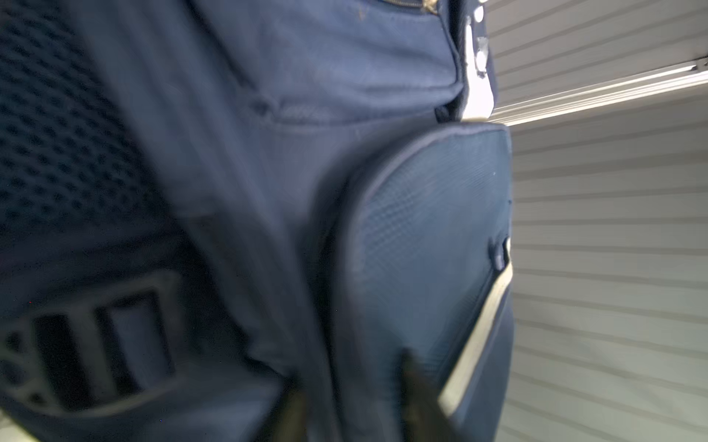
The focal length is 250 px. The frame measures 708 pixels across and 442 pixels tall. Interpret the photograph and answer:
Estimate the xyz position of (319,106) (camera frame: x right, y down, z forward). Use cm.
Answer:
(-0.9, -2.7, 6.3)

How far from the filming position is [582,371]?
513 millimetres

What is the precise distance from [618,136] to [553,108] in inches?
5.74

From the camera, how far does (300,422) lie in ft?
0.209

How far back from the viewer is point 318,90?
2.43 inches

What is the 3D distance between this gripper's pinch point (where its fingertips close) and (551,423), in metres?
0.700

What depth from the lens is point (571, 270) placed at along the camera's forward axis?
555 mm

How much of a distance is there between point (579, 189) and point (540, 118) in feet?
0.671

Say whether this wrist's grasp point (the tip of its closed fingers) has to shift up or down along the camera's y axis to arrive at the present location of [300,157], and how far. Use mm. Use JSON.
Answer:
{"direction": "up", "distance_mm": 66}

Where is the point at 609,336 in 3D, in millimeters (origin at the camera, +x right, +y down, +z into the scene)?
(517, 219, 500)

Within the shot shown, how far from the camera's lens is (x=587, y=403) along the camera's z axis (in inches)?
19.71

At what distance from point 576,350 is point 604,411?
0.341 ft

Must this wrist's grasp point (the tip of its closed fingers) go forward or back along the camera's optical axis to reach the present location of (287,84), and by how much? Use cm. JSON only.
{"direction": "back", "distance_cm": 3.7}

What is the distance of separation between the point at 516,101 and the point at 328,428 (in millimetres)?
815

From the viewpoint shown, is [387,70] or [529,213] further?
[529,213]

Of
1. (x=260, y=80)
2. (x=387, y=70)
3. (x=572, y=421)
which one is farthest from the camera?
(x=572, y=421)

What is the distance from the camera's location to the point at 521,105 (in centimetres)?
66.2

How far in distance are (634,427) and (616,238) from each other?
0.333 m

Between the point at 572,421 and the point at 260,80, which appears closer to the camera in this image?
the point at 260,80

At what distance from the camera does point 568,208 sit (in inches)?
22.82

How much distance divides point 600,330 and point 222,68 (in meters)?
0.745

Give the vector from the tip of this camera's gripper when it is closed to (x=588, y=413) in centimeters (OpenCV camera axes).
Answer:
(47.4, 31.3, 40.3)

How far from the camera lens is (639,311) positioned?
0.482 m

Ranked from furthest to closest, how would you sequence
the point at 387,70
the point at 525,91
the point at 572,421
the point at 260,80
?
the point at 525,91 → the point at 572,421 → the point at 387,70 → the point at 260,80

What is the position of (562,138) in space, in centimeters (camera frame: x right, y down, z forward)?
(51.9, -19.1, 61.6)

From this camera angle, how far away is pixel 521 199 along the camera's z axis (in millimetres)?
643

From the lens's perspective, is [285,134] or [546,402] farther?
[546,402]
